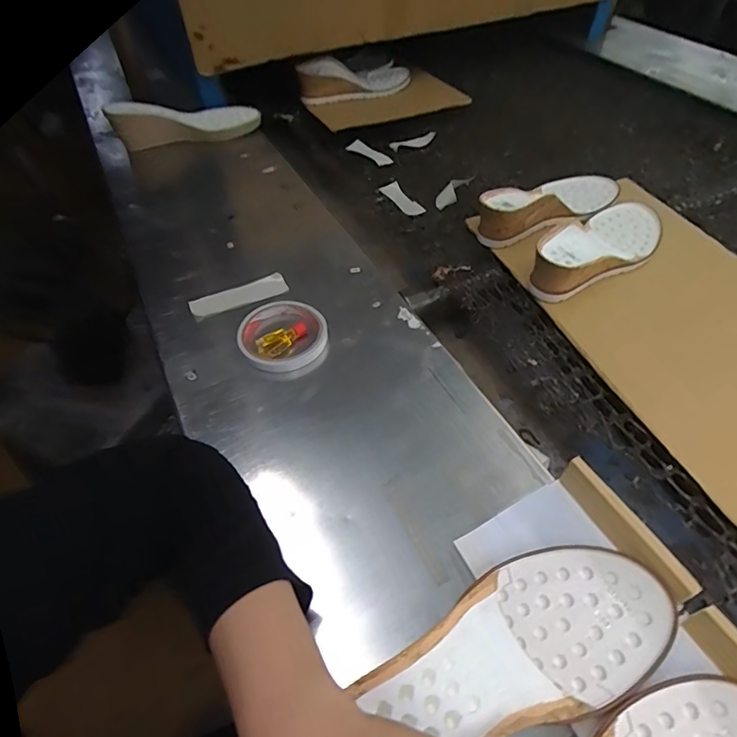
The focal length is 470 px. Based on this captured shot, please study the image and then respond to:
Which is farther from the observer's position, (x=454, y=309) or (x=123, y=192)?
(x=123, y=192)

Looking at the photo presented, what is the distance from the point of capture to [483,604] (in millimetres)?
315

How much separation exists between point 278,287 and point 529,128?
1.891 ft

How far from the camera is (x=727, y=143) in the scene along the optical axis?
790 millimetres

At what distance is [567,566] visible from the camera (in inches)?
12.56

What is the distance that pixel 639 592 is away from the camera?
30.0 cm

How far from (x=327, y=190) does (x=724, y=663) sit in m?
0.76

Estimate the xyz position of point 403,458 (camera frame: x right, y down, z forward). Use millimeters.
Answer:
(30, 78, 408)

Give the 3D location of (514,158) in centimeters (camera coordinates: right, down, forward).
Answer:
(24.6, -35.3, 79.8)

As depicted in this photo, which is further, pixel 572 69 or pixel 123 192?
pixel 572 69

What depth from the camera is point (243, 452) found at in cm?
41.4

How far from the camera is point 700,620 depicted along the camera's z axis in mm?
282

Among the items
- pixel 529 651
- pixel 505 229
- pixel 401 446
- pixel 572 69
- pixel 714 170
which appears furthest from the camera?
pixel 572 69

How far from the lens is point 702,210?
27.22 inches

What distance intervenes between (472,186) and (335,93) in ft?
1.18

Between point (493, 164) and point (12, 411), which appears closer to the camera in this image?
point (12, 411)

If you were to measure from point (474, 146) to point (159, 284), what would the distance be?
57.7 cm

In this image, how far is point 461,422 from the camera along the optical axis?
1.421 feet

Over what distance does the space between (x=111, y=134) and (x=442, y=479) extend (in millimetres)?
774

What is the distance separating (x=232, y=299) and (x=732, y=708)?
0.53 metres

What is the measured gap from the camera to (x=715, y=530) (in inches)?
15.56

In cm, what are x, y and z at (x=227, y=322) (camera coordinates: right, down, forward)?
(-15.5, -5.0, 51.9)

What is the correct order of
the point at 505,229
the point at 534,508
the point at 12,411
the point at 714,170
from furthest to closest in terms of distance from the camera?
1. the point at 714,170
2. the point at 12,411
3. the point at 505,229
4. the point at 534,508
